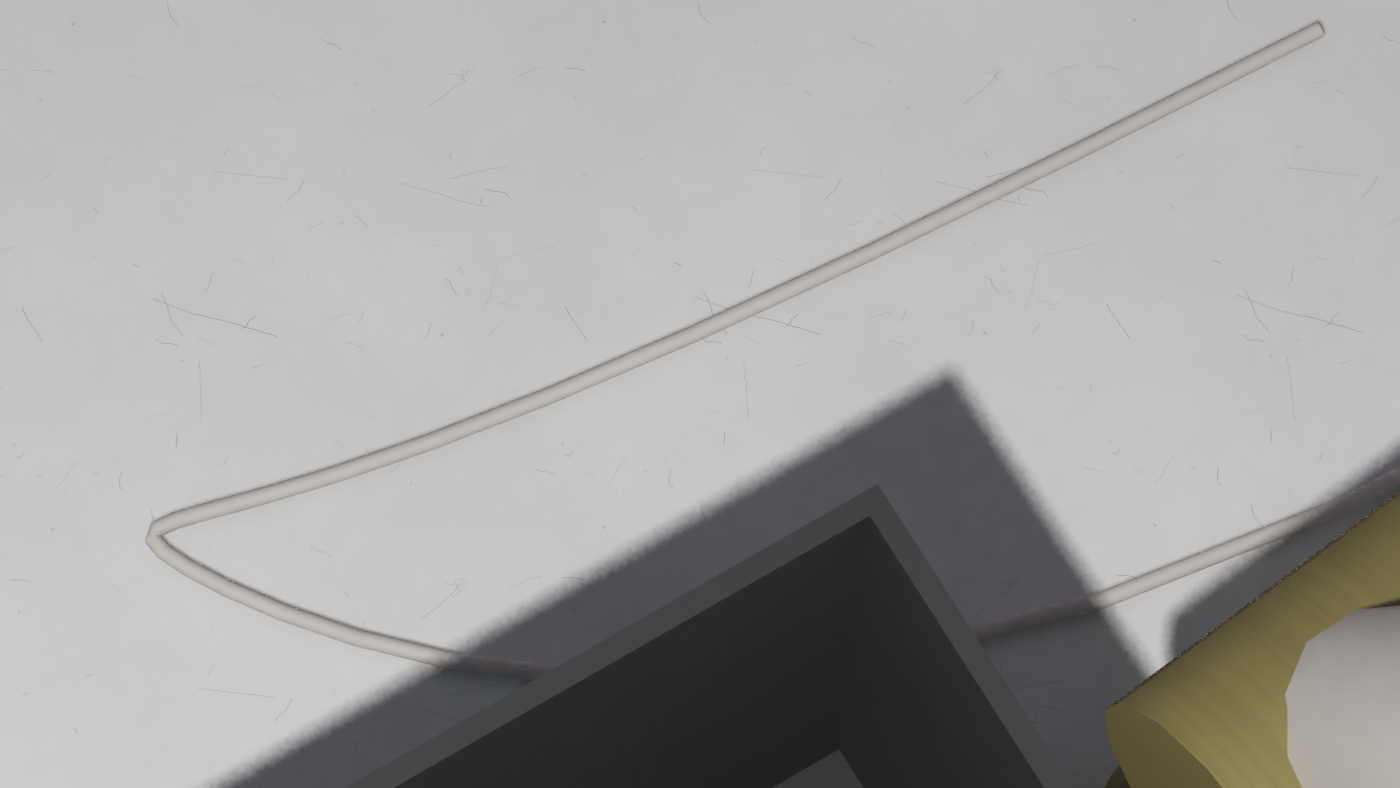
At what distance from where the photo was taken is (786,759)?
1.36 meters

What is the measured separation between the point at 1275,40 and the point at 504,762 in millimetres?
402

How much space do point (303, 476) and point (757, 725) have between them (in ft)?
0.59

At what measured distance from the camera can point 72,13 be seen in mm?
1459

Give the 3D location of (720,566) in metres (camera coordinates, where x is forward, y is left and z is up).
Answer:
(1.402, -0.006, -0.050)

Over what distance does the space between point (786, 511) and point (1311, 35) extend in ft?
0.72

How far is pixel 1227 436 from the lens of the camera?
4.649 ft

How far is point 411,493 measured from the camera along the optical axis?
4.623ft

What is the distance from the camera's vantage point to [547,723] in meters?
1.18

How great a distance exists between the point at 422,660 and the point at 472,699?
0.02 metres

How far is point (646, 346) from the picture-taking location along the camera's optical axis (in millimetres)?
1420

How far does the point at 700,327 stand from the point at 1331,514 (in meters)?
0.19

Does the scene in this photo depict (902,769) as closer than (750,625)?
No

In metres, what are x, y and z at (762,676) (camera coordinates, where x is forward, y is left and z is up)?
(1.258, -0.016, -0.074)

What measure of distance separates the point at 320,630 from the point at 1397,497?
1.136 feet

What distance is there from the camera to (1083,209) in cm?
144.0

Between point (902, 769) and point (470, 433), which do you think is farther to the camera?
point (470, 433)

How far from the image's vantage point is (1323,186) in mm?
1444

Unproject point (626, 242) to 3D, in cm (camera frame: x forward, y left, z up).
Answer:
(143.6, 2.2, 4.5)

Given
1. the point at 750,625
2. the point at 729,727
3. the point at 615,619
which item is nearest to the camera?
the point at 750,625

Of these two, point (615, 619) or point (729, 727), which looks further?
point (615, 619)

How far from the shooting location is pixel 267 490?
1404 millimetres

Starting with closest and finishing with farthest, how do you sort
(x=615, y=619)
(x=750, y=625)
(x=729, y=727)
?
(x=750, y=625) → (x=729, y=727) → (x=615, y=619)
